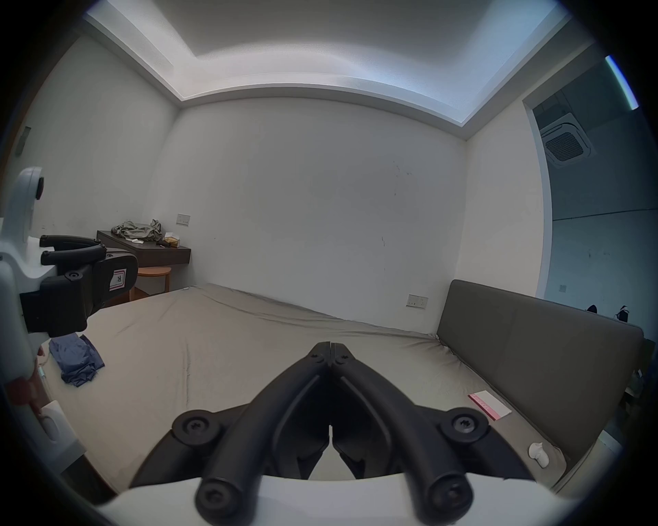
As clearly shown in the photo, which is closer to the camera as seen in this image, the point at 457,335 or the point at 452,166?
the point at 457,335

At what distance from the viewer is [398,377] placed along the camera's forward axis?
76.0 centimetres

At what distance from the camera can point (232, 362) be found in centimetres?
62.6

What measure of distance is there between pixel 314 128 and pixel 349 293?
1.412m

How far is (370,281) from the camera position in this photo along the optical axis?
145.9cm

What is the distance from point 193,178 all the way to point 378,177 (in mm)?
1698

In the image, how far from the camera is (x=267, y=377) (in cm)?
60.6

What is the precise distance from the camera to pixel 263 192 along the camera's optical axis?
1.458 metres

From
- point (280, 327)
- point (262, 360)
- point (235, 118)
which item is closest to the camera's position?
point (262, 360)

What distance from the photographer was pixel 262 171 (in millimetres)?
1449

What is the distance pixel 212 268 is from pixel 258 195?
75.3 cm

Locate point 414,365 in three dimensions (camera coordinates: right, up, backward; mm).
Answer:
(462, -547, -889)

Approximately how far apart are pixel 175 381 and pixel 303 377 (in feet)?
2.152

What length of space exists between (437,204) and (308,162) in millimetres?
1104

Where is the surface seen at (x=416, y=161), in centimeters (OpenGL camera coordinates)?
(74.6, 86.7, -139.7)

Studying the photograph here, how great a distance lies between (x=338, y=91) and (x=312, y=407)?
1.955 meters

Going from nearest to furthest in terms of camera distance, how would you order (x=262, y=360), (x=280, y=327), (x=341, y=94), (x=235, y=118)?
(x=262, y=360)
(x=280, y=327)
(x=341, y=94)
(x=235, y=118)

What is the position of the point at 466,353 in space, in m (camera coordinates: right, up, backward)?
(0.874, -0.571, -0.946)

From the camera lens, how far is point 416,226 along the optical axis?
1425 millimetres

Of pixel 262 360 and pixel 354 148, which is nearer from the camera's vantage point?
pixel 262 360

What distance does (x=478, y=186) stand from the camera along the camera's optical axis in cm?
121.1

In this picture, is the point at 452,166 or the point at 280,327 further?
the point at 452,166

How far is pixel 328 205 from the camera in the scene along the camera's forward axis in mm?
1444
